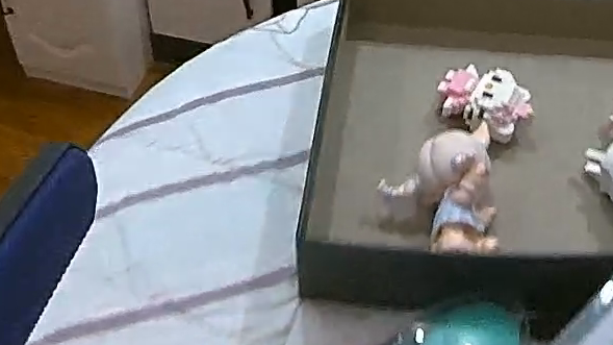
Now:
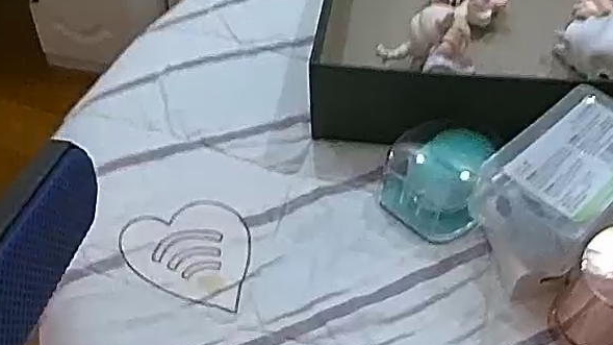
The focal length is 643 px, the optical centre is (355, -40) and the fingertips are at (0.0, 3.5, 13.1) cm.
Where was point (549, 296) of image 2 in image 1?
out of view
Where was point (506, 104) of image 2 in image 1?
[536, 276]
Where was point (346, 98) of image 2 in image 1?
[341, 271]
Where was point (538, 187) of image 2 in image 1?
out of view
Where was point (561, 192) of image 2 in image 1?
out of view
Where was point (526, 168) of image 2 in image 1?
out of view
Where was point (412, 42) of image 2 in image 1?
[421, 179]
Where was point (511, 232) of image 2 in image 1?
out of view
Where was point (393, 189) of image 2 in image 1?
out of view
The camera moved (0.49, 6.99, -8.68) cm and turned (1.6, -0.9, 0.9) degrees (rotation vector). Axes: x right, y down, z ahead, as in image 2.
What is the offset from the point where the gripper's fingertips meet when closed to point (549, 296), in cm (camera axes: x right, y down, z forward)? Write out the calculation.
In image 1: out of view, so can't triangulate
Estimated depth ~ 26.5 cm
Right of the camera ~ 9.2 cm
Down from the camera ~ 16.0 cm
From the fingertips = (right, down, depth) - fingertips = (9.2, 16.0, 26.5) - (0.0, 3.5, 13.1) = (9.2, 12.5, 13.4) cm
Would the fingertips close on that exact spot? no
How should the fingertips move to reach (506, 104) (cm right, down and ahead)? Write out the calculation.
In image 1: (536, 276)
Lens distortion: too large to triangulate
Estimated depth ~ 33.4 cm
Right of the camera ~ 8.2 cm
Down from the camera ~ 7.8 cm
From the fingertips = (right, down, depth) - fingertips = (8.2, 7.8, 33.4) - (0.0, 3.5, 13.1) = (8.2, 4.3, 20.3) cm
Would the fingertips close on that exact spot? no
